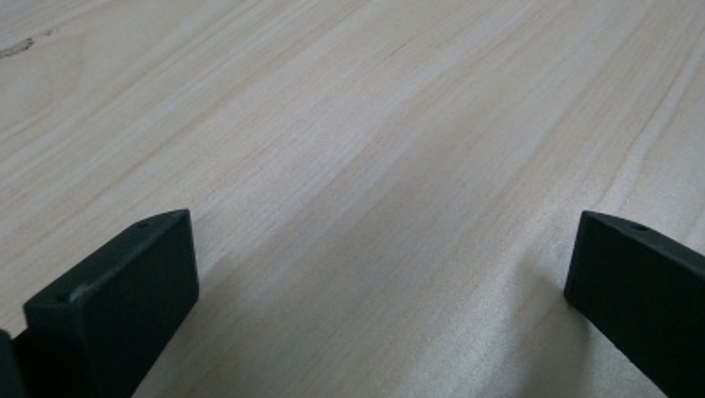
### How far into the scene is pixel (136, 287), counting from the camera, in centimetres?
6.7 centimetres.

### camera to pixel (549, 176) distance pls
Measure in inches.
4.5 inches.

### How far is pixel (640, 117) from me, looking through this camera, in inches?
5.0 inches.

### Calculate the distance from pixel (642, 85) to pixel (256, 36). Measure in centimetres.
13.7 centimetres.

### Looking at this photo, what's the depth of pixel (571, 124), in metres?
0.124 metres.

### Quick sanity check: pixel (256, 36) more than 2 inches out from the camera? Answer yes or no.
Yes.

